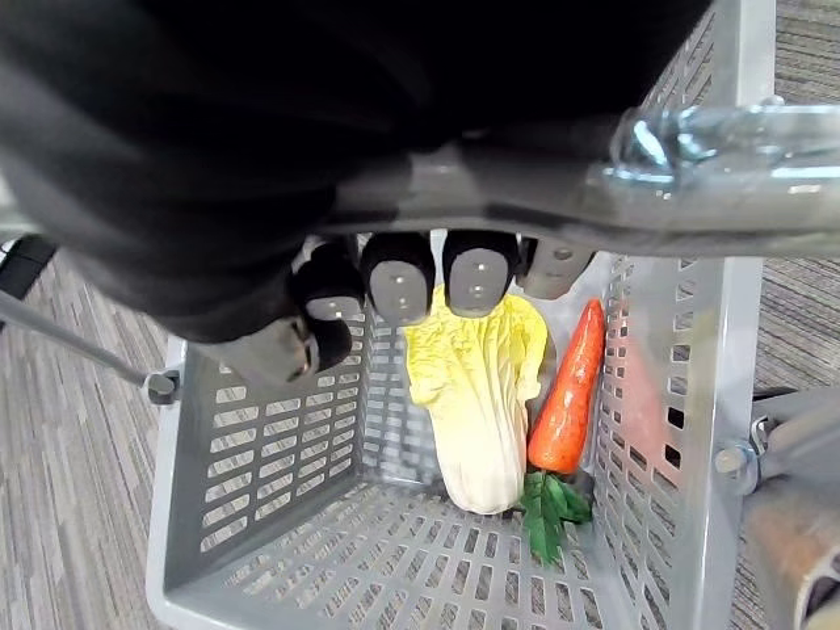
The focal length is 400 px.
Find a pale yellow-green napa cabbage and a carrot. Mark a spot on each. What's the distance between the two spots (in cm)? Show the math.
Pale yellow-green napa cabbage: pixel (474, 368), depth ≈ 31.0 cm
Carrot: pixel (555, 449), depth ≈ 30.9 cm
Difference in the image plane ≈ 9.0 cm
Depth difference = 31.0 - 30.9 = 0.1 cm
Straight-line distance = sqrt(difference in the image plane^2 + depth difference^2) = sqrt(9.0^2 + 0.1^2) = 9.0 cm
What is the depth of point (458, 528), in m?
0.295
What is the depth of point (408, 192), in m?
0.064
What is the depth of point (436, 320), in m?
0.325
